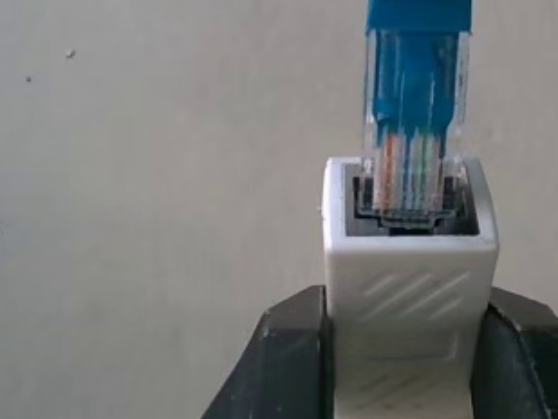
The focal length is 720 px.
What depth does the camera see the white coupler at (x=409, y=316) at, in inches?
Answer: ~3.4 in
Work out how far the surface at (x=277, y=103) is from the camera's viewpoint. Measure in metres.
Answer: ~0.148 m
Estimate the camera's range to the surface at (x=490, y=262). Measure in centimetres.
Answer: ~8.1 cm
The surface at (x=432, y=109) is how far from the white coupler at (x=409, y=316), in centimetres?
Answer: ~2.5 cm
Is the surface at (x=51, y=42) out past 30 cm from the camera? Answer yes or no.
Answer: No
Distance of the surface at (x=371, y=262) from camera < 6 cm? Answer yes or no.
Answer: No
